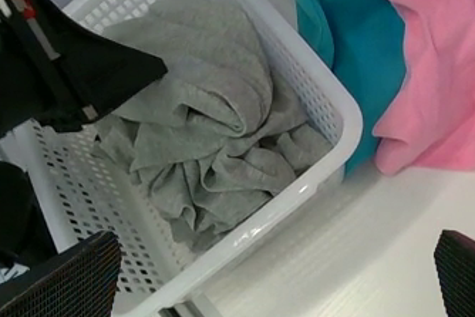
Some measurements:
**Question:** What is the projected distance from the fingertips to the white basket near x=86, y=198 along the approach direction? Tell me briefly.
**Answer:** 24.4 centimeters along the approach axis.

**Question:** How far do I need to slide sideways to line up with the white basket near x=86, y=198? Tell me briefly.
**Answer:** For the white basket near x=86, y=198: 18.3 centimeters left.

